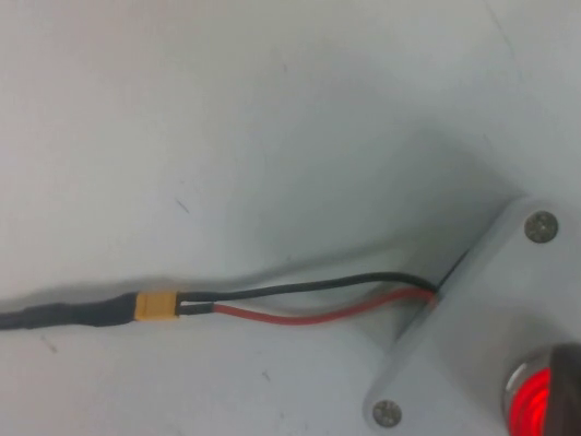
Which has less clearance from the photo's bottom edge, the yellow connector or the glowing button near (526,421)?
the glowing button
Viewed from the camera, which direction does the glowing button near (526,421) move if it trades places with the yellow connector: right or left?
left
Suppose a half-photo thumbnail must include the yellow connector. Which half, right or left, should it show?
left
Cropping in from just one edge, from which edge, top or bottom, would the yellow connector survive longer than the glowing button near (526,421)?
bottom
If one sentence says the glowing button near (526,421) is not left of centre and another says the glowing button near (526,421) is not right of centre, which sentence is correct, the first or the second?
the first
